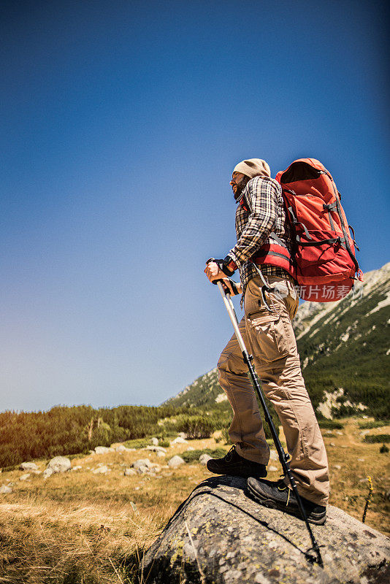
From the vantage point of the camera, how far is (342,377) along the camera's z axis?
22109mm

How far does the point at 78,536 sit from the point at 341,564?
6.97ft

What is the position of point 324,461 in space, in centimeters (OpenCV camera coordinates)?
(100, 131, 230)

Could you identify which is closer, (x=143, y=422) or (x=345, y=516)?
(x=345, y=516)

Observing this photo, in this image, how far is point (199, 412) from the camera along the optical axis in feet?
44.4

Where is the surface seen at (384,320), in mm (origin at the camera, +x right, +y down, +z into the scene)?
(24685, 3758, 38875)

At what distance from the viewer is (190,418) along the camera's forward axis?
425 inches

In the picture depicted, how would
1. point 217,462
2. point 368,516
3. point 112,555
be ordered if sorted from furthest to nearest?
point 368,516
point 217,462
point 112,555

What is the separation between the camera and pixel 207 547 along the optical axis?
2.12m

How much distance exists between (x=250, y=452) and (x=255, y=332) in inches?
50.0

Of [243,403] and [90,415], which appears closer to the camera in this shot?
[243,403]

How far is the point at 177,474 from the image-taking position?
6.26 metres

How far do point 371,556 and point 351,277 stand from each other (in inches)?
82.2

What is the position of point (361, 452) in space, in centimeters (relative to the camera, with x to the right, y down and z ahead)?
(388, 376, 696)

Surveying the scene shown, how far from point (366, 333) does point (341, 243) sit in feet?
141

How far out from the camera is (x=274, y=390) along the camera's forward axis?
96.5 inches

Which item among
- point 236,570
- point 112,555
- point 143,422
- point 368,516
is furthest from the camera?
point 143,422

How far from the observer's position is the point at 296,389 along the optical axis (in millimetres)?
2432

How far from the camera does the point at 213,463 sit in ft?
10.4

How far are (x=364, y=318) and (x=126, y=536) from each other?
5133 centimetres

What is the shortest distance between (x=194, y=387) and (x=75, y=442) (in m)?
66.0

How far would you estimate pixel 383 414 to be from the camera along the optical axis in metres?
11.3
